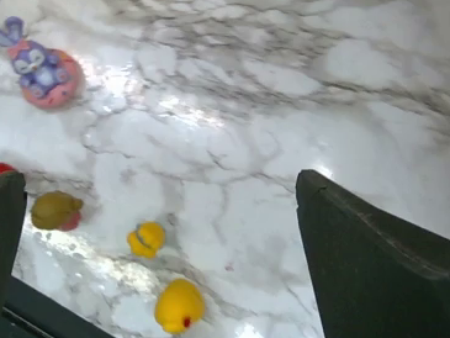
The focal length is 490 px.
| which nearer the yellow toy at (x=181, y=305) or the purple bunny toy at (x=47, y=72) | The yellow toy |
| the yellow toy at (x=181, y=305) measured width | 4.2cm |
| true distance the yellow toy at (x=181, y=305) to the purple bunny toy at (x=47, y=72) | 25.3cm |
